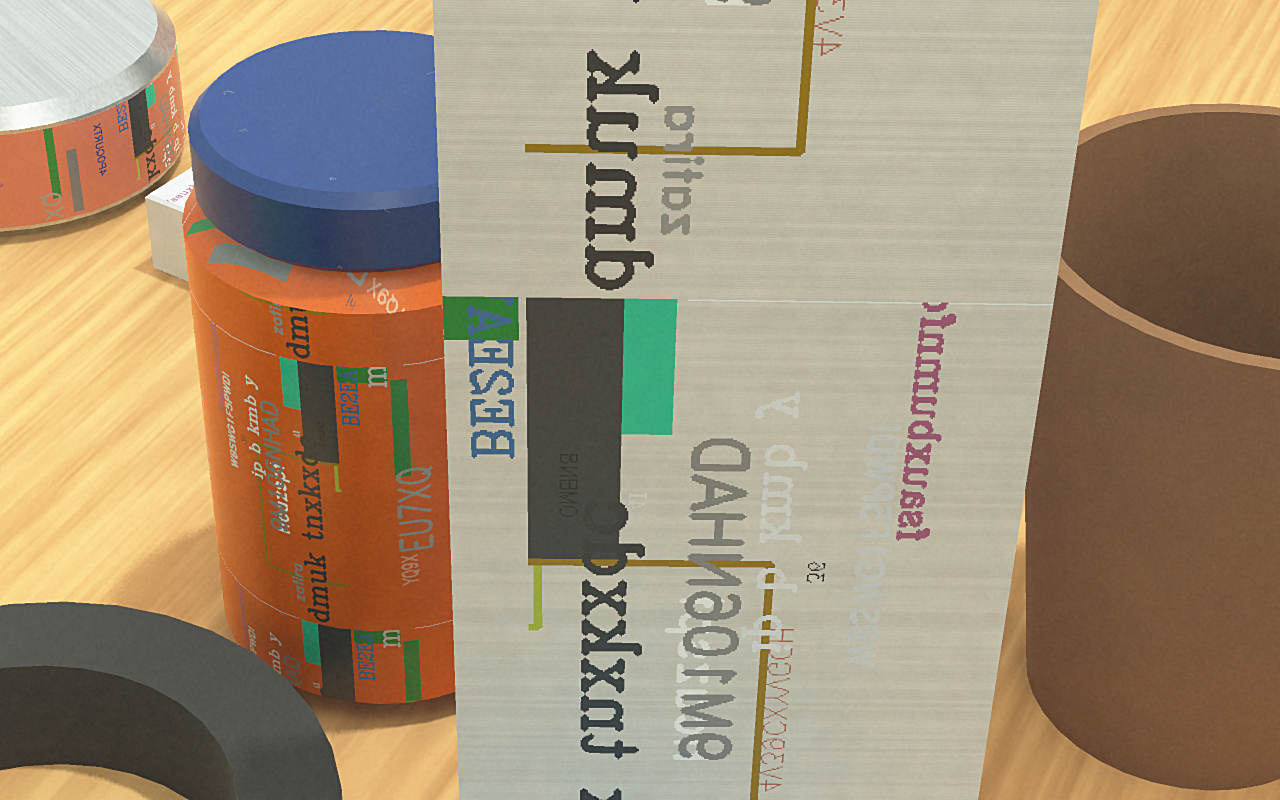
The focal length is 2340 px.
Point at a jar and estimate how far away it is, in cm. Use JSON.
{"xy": [326, 361], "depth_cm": 38.3}
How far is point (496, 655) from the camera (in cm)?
29.9
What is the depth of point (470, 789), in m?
0.314
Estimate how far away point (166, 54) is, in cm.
57.3
